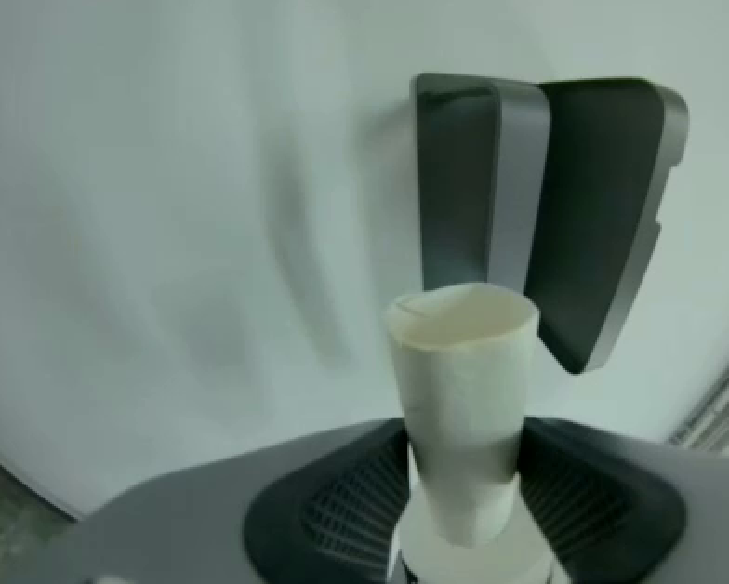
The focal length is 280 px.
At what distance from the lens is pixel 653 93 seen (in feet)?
0.174

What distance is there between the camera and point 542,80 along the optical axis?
11.6 cm

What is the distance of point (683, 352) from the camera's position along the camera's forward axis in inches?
9.53

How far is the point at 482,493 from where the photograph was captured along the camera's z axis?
3.12 inches

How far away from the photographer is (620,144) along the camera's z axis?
7.7 cm

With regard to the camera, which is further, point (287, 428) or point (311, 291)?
point (287, 428)

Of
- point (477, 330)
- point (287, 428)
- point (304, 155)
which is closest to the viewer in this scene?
point (477, 330)

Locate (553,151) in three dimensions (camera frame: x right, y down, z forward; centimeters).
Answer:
(10.3, -8.2, 12.4)

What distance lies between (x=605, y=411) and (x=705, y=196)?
325mm

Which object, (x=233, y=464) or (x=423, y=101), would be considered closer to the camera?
(x=233, y=464)

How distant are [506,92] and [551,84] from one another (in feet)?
0.289

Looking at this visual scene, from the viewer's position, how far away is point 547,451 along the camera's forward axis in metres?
0.063

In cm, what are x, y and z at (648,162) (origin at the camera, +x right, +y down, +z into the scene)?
(10.6, -5.2, 6.5)

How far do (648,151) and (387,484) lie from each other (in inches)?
6.11

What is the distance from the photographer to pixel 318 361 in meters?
0.221

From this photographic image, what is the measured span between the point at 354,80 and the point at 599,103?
12.2 cm

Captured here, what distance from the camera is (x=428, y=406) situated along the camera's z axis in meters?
0.072

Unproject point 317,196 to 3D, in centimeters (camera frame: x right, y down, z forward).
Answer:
(-2.8, -5.3, 15.8)

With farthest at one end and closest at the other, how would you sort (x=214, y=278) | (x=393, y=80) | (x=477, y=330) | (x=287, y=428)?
(x=287, y=428)
(x=214, y=278)
(x=393, y=80)
(x=477, y=330)

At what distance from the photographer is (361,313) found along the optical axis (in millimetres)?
199

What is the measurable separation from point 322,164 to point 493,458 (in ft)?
0.511

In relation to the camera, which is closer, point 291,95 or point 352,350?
point 291,95
